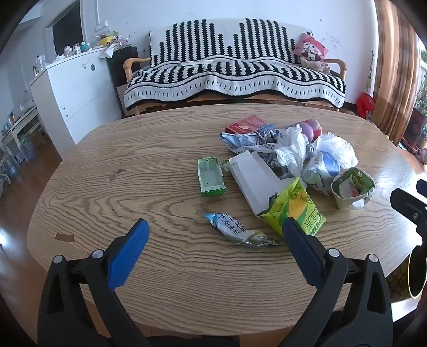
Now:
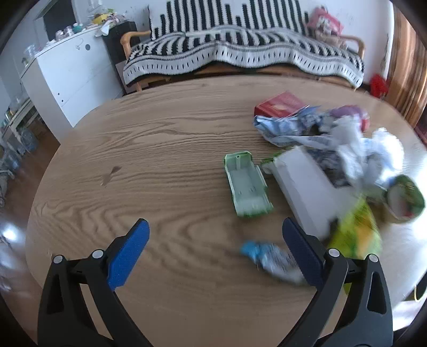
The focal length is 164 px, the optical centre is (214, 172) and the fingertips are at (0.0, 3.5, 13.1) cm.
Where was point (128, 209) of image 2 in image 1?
[128, 196]
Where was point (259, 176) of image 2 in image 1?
[219, 170]
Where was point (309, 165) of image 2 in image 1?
[256, 163]
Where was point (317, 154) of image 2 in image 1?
[268, 157]
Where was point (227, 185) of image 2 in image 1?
[198, 179]
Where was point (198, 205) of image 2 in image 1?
[177, 192]
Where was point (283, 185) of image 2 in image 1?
[235, 176]
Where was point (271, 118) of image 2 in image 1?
[234, 134]
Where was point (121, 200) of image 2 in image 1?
[123, 190]
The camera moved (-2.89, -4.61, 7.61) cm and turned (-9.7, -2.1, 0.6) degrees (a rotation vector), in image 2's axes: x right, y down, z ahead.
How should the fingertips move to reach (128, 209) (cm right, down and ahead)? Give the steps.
In image 1: (128, 196)
Lens distortion: significant, but it mostly cancels in the depth
Corrected for the turn = (128, 196) rotated by (9.7, 2.1, -0.6) degrees = (136, 169)
Shift in y = 169 - 209 = -40 px
Pixels from centre = 169 - 172 = -3 px
Depth = (focal length × move down - pixels from centre × move ahead) / shift = (164 × (-4.61) - (-3) × 7.61) / (-40) = (-756.04 - (-22.83)) / (-40) = -733.21 / (-40) = 18.3 cm
Right of the camera ≈ -10.8 cm
Down from the camera ≈ 4.7 cm
Offset = (right, down, depth) - fingertips = (-10.8, 4.7, 18.3) - (0.0, 3.5, 13.1) = (-10.8, 1.2, 5.2) cm
Would closing now pinch that exact spot? no
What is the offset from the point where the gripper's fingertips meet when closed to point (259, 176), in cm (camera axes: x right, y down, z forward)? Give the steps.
In image 1: (219, 170)
Lens distortion: small
Corrected for the turn = (219, 170) rotated by (9.7, 2.1, -0.6) degrees = (225, 142)
Shift in x = 225 - 259 = -34 px
Pixels from centre = 225 - 214 = 11 px
Depth = (focal length × move right - pixels from centre × move ahead) / shift = (164 × (-2.89) - 11 × 7.61) / (-34) = (-473.96 - 83.71) / (-34) = -557.67 / (-34) = 16.4 cm
Right of the camera ≈ 4.7 cm
Down from the camera ≈ 0.4 cm
Offset = (right, down, depth) - fingertips = (4.7, 0.4, 16.4) - (0.0, 3.5, 13.1) = (4.7, -3.1, 3.3) cm
Would closing now pinch that exact spot? no
